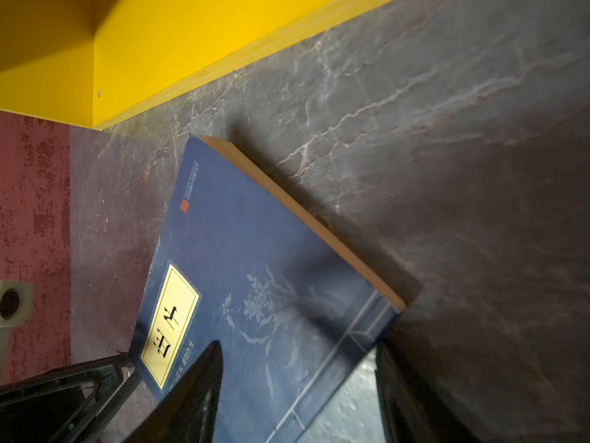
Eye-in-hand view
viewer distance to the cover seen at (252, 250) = 12 cm
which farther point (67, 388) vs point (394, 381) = Point (67, 388)
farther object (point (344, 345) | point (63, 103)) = Point (63, 103)
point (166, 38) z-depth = 19 cm
